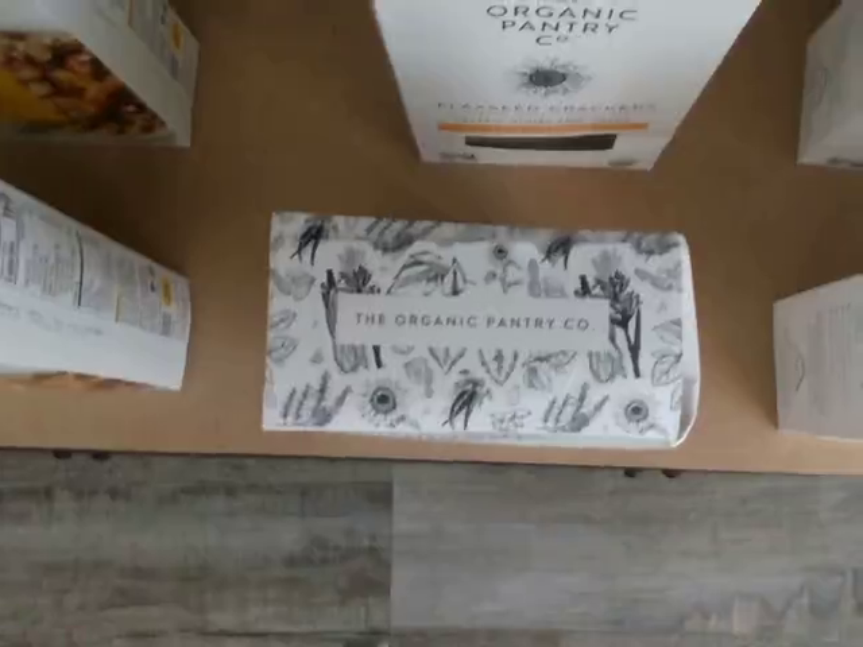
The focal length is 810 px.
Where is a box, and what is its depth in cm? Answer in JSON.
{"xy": [510, 81], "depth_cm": 31.2}
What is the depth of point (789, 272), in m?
0.409
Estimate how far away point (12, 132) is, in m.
0.411
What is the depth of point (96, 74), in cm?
34.0
